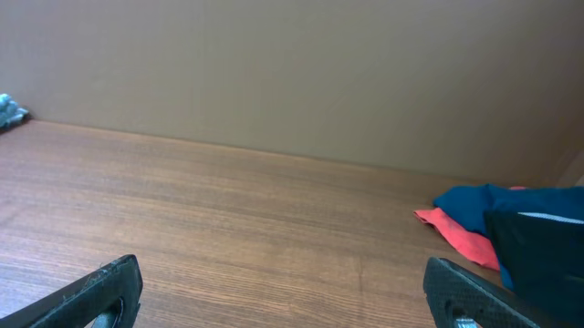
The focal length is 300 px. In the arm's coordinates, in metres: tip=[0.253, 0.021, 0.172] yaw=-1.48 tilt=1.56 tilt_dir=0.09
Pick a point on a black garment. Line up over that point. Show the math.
Black garment: at (538, 244)
Going straight down, the gripper lands: below the image
Error right in the image ≈ 0.315 m
Error up in the image ≈ 0.207 m
Image right, in the arm's axes = (cos(yaw), sin(yaw)) = (cos(-1.48), sin(-1.48)) = (0.091, -0.996)
Image up, in the arm's axes = (-sin(yaw), cos(yaw)) = (0.996, 0.091)
Move = error right · image right + error up · image up = 0.315 · (0.091, -0.996) + 0.207 · (0.996, 0.091) = (0.235, -0.295) m
Target = tip + move = (0.253, 0.021) + (0.235, -0.295) = (0.488, -0.274) m
Length of the move = √(0.235² + (-0.295)²) = 0.377 m
Already lined up (within 0.02 m)? 0.377 ≥ 0.02, so no
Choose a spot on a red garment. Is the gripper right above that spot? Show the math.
Red garment: at (469, 242)
Going straight down, the gripper lands: below the image
Error right in the image ≈ 0.270 m
Error up in the image ≈ 0.253 m
Image right, in the arm's axes = (cos(yaw), sin(yaw)) = (cos(-1.48), sin(-1.48)) = (0.091, -0.996)
Image up, in the arm's axes = (-sin(yaw), cos(yaw)) = (0.996, 0.091)
Move = error right · image right + error up · image up = 0.270 · (0.091, -0.996) + 0.253 · (0.996, 0.091) = (0.277, -0.246) m
Target = tip + move = (0.253, 0.021) + (0.277, -0.246) = (0.530, -0.225) m
Length of the move = √(0.277² + (-0.246)²) = 0.370 m
Lined up (within 0.02 m)? 0.370 ≥ 0.02, so no
